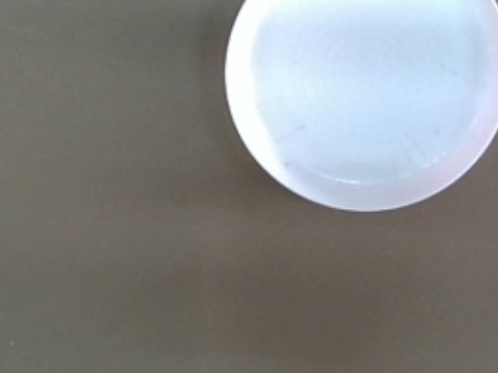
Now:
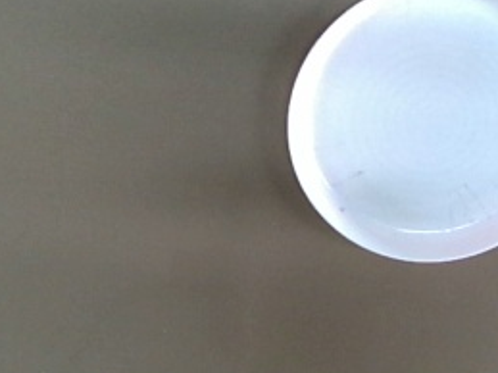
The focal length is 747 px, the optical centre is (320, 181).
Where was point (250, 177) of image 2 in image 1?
[197, 138]
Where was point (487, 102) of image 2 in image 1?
[420, 50]
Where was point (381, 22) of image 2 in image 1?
out of view
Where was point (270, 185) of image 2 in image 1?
[216, 144]
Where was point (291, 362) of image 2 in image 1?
[251, 319]
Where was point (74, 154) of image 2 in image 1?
[24, 125]
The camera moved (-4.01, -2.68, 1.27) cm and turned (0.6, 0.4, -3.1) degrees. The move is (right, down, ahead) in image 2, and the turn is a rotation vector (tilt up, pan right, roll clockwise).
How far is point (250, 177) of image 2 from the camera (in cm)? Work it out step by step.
Same point in image 1: (197, 138)
Lens distortion: small
Without the rotation = (197, 138) rotated by (-0.6, -0.4, 3.1) degrees = (194, 139)
Disparity in x = 194 - 250 = -56 px
Pixels from centre = 194 - 320 = -126 px
Depth = (focal length × move right - pixels from centre × move ahead) / disparity = (747 × (-4.01) - (-126) × 1.27) / (-56) = (-2995.47 - (-160.02)) / (-56) = -2835.45 / (-56) = 50.6 cm
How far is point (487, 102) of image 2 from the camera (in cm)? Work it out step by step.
Same point in image 1: (420, 50)
Lens distortion: small
Without the rotation = (420, 50) rotated by (-0.6, -0.4, 3.1) degrees = (421, 64)
Disparity in x = 421 - 487 = -66 px
Pixels from centre = 421 - 320 = 101 px
Depth = (focal length × move right - pixels from centre × move ahead) / disparity = (747 × (-4.01) - 101 × 1.27) / (-66) = (-2995.47 - 128.27) / (-66) = -3123.74 / (-66) = 47.3 cm
